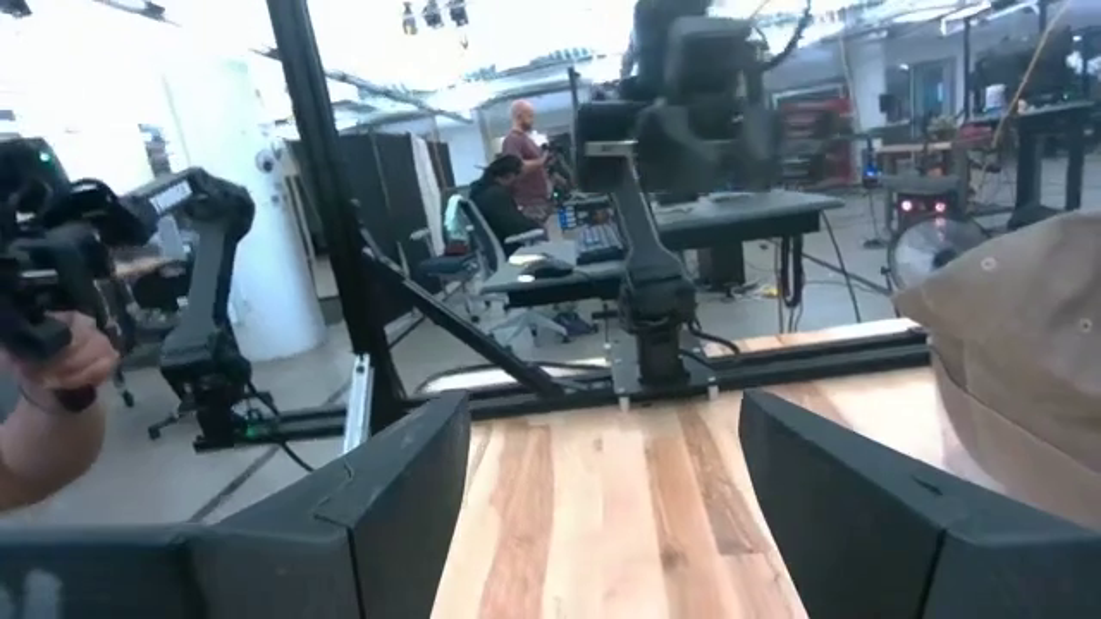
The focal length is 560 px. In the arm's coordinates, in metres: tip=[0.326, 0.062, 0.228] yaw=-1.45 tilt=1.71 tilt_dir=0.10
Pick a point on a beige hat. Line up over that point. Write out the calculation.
Beige hat: at (1007, 306)
Spot straight below the gripper: below the image
Gap right in the image ~ 0.278 m
Gap up in the image ~ 0.246 m
Image right, in the arm's axes = (cos(yaw), sin(yaw)) = (cos(-1.45), sin(-1.45)) = (0.121, -0.993)
Image up, in the arm's axes = (-sin(yaw), cos(yaw)) = (0.993, 0.121)
Move = gap right * image right + gap up * image up = 0.278 * (0.121, -0.993) + 0.246 * (0.993, 0.121) = (0.278, -0.246) m
Goal = tip + move = (0.326, 0.062) + (0.278, -0.246) = (0.604, -0.184) m
Length of the move = sqrt(0.278**2 + (-0.246)**2) = 0.371 m
Lined up before moving (within 0.02 m)? 0.371 >= 0.02, so no
